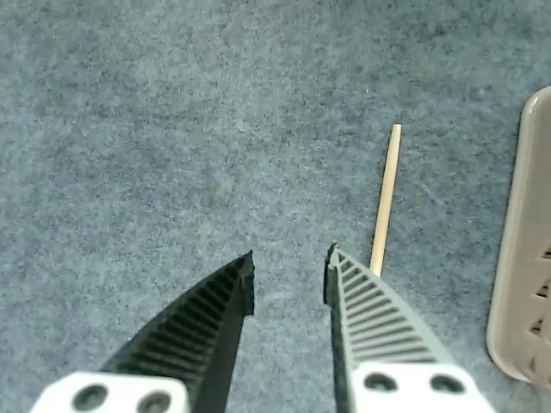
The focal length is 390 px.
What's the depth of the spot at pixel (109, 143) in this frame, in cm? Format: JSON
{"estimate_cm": 21.8}
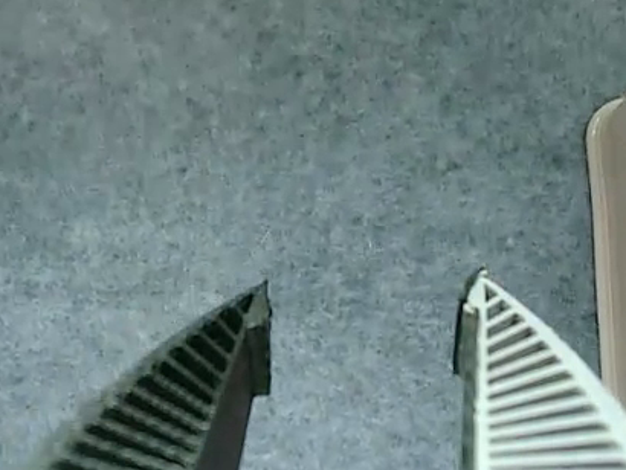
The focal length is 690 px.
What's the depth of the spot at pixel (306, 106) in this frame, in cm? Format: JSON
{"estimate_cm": 29.4}
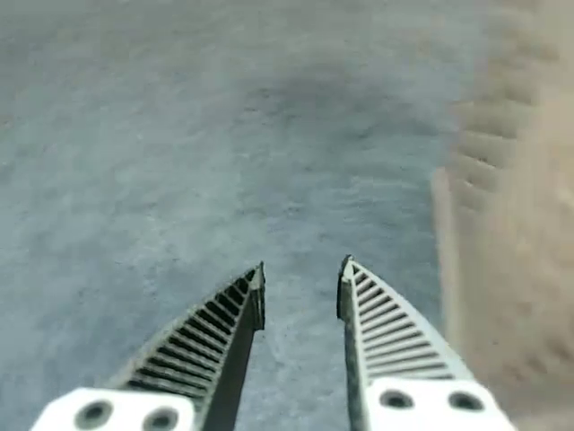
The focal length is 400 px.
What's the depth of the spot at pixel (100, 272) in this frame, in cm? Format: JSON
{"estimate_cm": 23.3}
